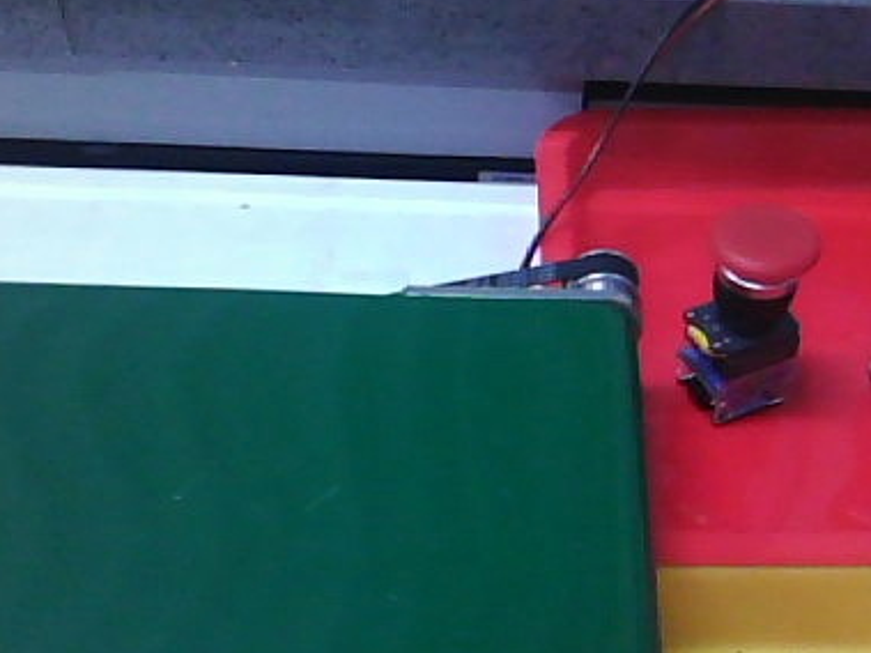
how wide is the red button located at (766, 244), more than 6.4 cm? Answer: no
